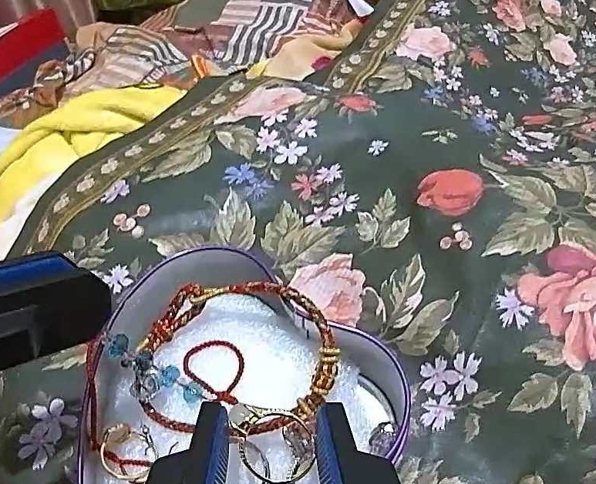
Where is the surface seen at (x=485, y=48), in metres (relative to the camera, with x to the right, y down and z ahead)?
(0.188, -0.198, 0.426)

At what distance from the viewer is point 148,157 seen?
259 mm

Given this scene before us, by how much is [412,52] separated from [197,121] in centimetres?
23.8

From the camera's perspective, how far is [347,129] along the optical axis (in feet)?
0.805

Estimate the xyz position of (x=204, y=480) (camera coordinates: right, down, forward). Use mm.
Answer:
(-17, 45, 81)

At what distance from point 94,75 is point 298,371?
707 millimetres

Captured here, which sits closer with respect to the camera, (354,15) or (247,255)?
(247,255)

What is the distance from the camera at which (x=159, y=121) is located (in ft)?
1.011

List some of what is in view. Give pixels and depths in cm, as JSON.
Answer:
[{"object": "dark green floral bedspread", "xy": [589, 177], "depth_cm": 19.4}, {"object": "yellow blanket", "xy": [65, 131], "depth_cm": 38.0}]

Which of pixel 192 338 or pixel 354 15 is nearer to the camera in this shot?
pixel 192 338

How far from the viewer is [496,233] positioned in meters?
0.179

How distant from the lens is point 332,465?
89 millimetres

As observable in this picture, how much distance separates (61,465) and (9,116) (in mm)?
692

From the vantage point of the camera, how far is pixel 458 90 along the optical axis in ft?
1.327

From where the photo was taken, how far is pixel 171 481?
0.080 m

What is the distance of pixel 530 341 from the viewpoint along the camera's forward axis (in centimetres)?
14.8

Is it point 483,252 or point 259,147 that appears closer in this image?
point 483,252

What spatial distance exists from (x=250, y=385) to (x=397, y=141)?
146 mm
